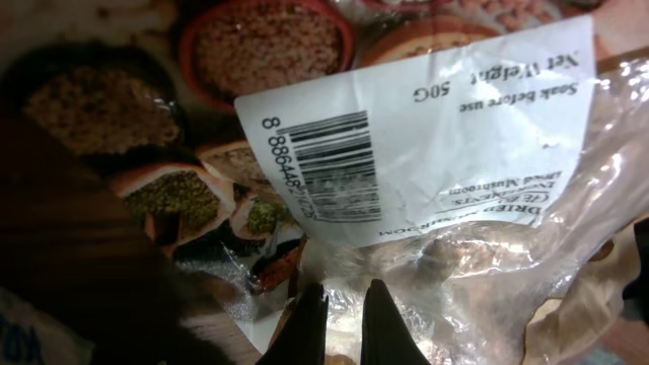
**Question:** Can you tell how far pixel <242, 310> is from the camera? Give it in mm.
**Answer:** 87 millimeters, roughly.

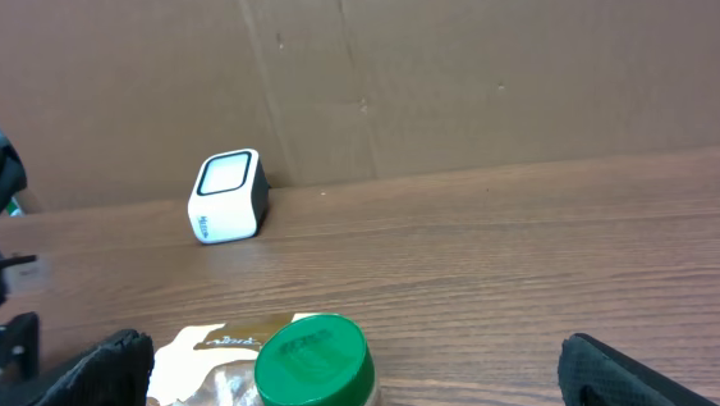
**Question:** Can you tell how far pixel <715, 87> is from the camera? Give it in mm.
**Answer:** 508 millimeters, roughly.

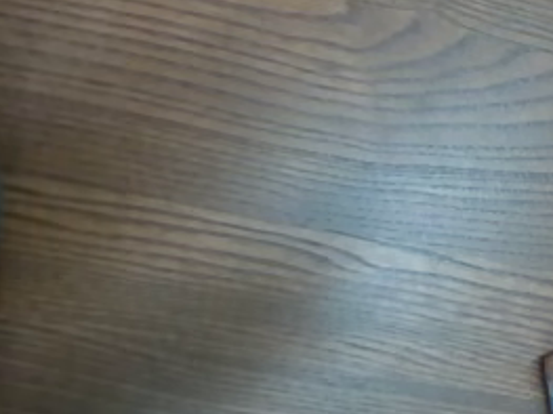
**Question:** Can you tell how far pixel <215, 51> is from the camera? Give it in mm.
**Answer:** 363 millimeters, roughly.

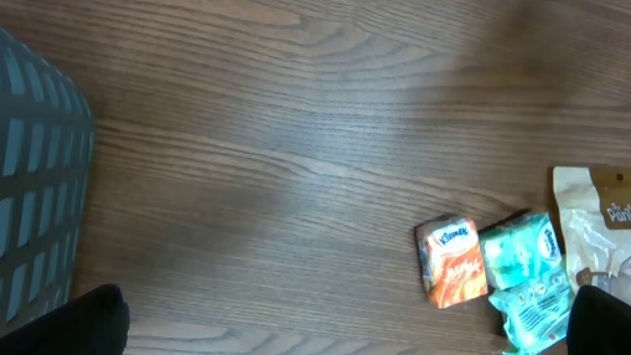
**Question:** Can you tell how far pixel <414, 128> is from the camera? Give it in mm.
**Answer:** 379 millimeters, roughly.

